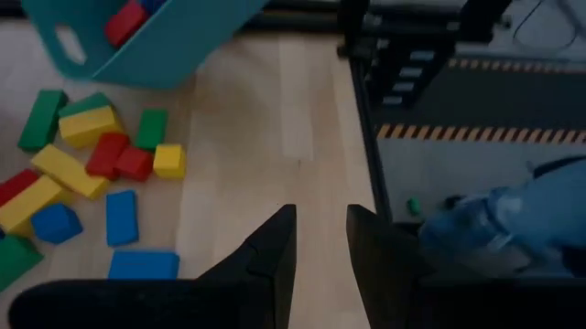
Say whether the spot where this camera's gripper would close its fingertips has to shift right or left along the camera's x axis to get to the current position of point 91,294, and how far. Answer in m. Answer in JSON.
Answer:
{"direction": "left", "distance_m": 0.034}

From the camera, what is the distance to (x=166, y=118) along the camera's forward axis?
0.406m

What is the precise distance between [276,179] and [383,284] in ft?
1.064

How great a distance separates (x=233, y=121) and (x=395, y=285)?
38.9 centimetres

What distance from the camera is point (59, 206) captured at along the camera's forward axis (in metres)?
0.317

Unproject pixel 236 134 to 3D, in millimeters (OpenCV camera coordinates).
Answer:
(-82, -46, 417)

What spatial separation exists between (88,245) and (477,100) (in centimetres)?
174.5

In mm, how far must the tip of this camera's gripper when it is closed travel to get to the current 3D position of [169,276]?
254

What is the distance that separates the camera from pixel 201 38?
0.335 m

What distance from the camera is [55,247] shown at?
32.6 centimetres

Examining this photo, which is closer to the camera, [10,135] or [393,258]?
[393,258]

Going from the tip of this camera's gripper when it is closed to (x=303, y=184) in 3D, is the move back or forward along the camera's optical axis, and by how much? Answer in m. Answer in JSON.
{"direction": "forward", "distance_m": 0.286}

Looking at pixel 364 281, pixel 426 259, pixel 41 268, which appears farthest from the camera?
pixel 41 268

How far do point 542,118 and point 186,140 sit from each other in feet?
6.068

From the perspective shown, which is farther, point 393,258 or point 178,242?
point 178,242

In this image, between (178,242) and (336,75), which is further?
(336,75)

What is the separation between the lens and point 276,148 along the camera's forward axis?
1.361 feet

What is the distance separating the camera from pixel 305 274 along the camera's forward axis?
344mm

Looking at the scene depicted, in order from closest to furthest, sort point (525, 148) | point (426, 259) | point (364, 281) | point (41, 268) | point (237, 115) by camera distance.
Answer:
1. point (426, 259)
2. point (364, 281)
3. point (41, 268)
4. point (237, 115)
5. point (525, 148)

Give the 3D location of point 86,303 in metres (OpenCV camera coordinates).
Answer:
(-0.025, 0.017, 0.035)

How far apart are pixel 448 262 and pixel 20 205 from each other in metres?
0.415

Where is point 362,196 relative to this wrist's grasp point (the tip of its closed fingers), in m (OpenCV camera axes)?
(0.080, 0.021, 0.287)

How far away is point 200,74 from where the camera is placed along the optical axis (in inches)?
18.09

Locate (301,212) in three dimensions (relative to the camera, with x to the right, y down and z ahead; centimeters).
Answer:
(0.9, 5.8, 37.7)

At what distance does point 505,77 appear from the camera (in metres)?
1.652

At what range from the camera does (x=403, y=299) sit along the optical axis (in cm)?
6.3

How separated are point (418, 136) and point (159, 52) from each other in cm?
129.3
